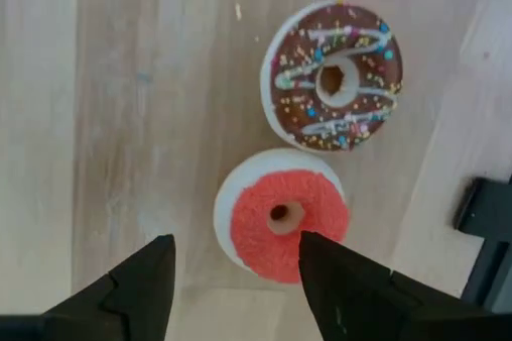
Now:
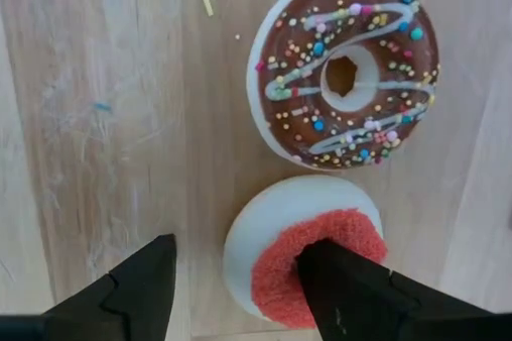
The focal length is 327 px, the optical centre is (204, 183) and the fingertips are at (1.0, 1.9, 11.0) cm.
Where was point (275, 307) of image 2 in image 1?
[256, 259]
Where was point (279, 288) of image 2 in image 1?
[261, 243]
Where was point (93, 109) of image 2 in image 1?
[135, 78]
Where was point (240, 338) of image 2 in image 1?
[224, 291]
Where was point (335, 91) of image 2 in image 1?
[325, 89]
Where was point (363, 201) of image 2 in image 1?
[335, 179]
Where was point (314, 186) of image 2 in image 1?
[299, 161]
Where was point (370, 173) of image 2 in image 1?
[342, 161]
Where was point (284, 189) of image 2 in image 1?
[277, 159]
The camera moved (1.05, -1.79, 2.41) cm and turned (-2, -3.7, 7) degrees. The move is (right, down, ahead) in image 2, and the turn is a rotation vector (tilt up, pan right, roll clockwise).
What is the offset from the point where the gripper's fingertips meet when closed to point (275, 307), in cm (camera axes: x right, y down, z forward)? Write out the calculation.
Same point in image 1: (256, 259)
Lens distortion: small
With the camera's turn undone = (256, 259) rotated by (2, 3.7, -7) degrees = (286, 240)
Shift in y = 240 − 307 = -67 px
Pixels from centre = 240 − 183 = 57 px
Depth = (focal length × move down − pixels from centre × move ahead) ÷ shift = (327 × (-1.79) − 57 × 2.41) ÷ (-67) = (-585.33 − 137.37) ÷ (-67) = -722.7 ÷ (-67) = 10.8 cm
Right of the camera = (x − centre x) × depth ÷ focal length = (275 − 204) × 10.8 ÷ 327 = 2.3 cm
Down from the camera = (y − centre y) × depth ÷ focal length = (307 − 183) × 10.8 ÷ 327 = 4.1 cm
Offset = (right, down, depth) − fingertips = (2.3, 4.1, 10.8) − (1.0, 1.9, 11.0) = (1.3, 2.2, -0.2) cm
Between the fingers? no
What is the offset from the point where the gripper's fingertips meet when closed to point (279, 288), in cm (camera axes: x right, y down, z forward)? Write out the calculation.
Same point in image 1: (261, 243)
Lens distortion: small
With the camera's turn undone = (261, 243) rotated by (2, 3.7, -7) degrees = (289, 223)
Shift in y = 223 − 288 = -65 px
Pixels from centre = 223 − 183 = 40 px
Depth = (focal length × move down − pixels from centre × move ahead) ÷ shift = (327 × (-1.79) − 40 × 2.41) ÷ (-65) = (-585.33 − 96.4) ÷ (-65) = -681.73 ÷ (-65) = 10.5 cm
Right of the camera = (x − centre x) × depth ÷ focal length = (279 − 204) × 10.5 ÷ 327 = 2.4 cm
Down from the camera = (y − centre y) × depth ÷ focal length = (288 − 183) × 10.5 ÷ 327 = 3.4 cm
Offset = (right, down, depth) − fingertips = (2.4, 3.4, 10.5) − (1.0, 1.9, 11.0) = (1.4, 1.5, -0.5) cm
Between the fingers? maybe
